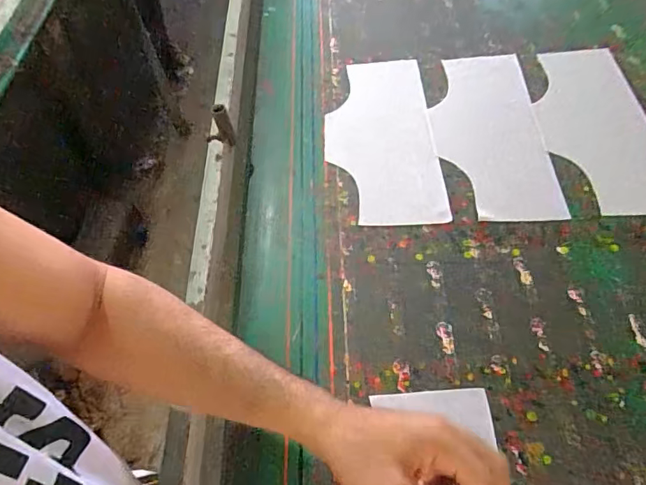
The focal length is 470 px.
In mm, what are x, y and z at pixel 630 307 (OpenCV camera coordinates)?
(337, 71, 510)

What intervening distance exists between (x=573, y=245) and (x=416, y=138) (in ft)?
0.804

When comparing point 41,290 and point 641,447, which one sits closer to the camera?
point 41,290

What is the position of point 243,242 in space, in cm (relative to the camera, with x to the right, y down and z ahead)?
(-9.9, 0.0, 57.6)

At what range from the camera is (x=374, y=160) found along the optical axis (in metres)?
0.633

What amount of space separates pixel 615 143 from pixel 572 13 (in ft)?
0.943

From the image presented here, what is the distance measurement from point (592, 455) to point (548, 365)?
86mm

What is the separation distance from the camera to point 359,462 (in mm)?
324

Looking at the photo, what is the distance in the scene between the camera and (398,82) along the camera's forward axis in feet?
2.345

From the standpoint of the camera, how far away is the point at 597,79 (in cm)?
67.8

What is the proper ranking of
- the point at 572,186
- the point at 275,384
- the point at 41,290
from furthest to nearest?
the point at 572,186 → the point at 275,384 → the point at 41,290

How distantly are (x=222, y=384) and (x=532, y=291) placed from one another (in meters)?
0.358

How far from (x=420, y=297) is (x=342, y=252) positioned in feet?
0.348

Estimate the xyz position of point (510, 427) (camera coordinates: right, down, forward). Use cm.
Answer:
(18.1, 17.8, 44.8)

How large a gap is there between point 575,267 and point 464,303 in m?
0.140

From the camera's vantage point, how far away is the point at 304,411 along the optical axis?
0.355m

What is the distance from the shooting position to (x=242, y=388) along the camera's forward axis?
369 mm

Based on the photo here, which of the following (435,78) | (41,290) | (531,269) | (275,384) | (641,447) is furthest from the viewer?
(435,78)

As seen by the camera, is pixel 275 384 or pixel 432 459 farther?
pixel 275 384

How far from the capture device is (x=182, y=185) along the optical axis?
1.623 metres

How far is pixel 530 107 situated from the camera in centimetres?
66.4

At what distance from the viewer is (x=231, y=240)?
580 millimetres

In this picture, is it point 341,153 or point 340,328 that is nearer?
point 340,328
